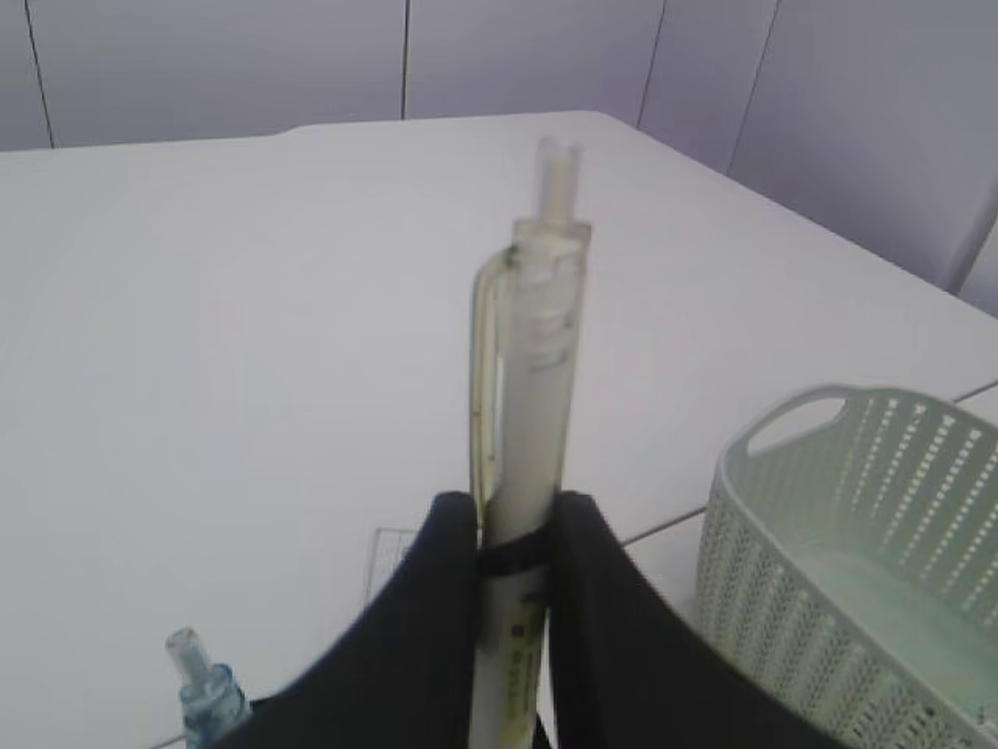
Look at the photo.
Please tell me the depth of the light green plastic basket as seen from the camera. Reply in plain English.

Close to 14.8 inches.

